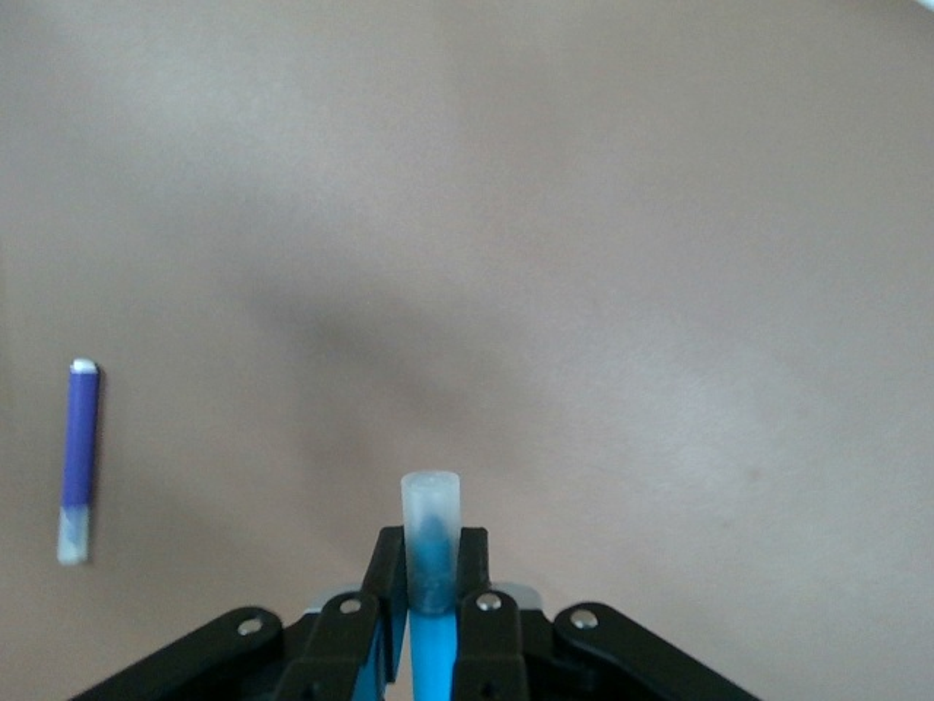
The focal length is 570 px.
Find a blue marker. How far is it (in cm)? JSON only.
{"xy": [82, 378], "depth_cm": 37.0}
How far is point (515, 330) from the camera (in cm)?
35.3
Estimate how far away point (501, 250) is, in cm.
35.5
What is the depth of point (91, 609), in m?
0.379
